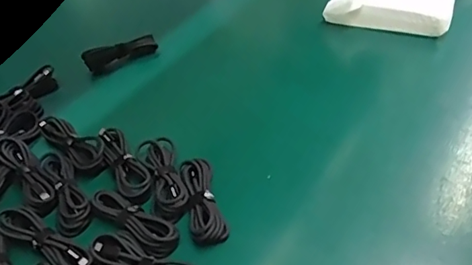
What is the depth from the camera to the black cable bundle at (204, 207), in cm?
49.8
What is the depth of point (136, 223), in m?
0.470
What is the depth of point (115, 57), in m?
0.694
